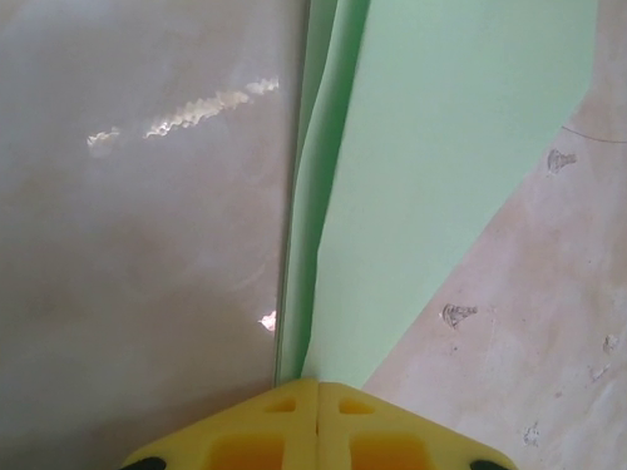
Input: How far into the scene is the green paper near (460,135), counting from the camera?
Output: roughly 4.3 in
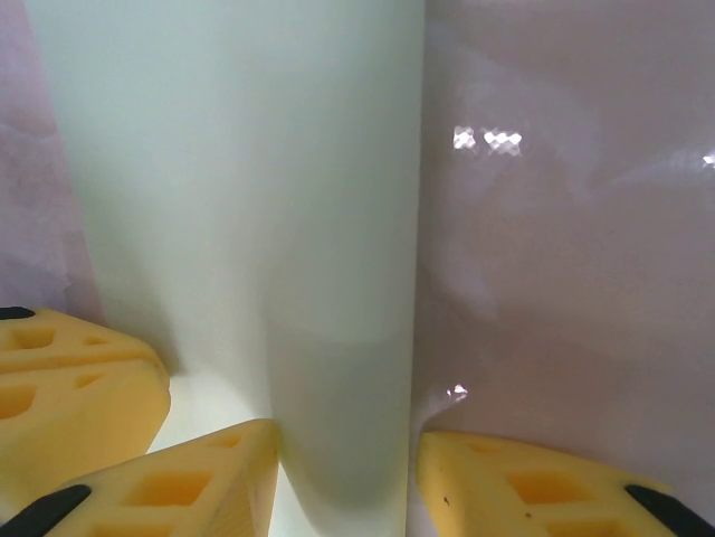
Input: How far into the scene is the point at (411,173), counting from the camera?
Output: roughly 2.6 in
